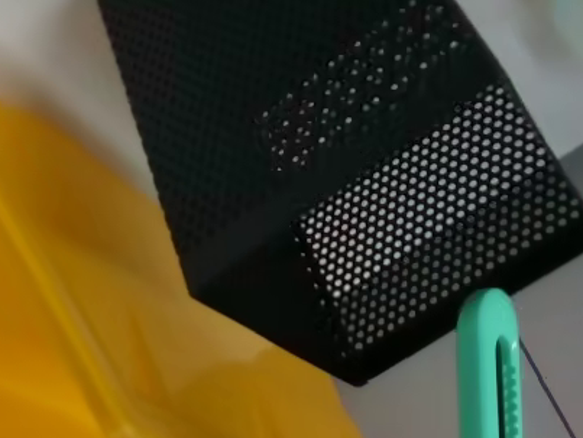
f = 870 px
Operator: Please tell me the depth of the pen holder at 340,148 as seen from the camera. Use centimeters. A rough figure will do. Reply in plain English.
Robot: Measured from the camera, the pen holder at 340,148 is 16 centimeters away.
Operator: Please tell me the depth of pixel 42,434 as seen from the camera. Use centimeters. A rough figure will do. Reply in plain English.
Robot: Measured from the camera, pixel 42,434 is 36 centimeters away.
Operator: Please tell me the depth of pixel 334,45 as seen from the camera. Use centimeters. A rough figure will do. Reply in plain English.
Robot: Measured from the camera, pixel 334,45 is 17 centimeters away.
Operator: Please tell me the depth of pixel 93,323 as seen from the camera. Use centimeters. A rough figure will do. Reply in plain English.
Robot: Measured from the camera, pixel 93,323 is 20 centimeters away.
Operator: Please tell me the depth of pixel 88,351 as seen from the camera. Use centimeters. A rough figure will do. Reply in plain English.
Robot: Measured from the camera, pixel 88,351 is 19 centimeters away.
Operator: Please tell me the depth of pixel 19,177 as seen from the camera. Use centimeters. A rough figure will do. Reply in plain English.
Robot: Measured from the camera, pixel 19,177 is 21 centimeters away.
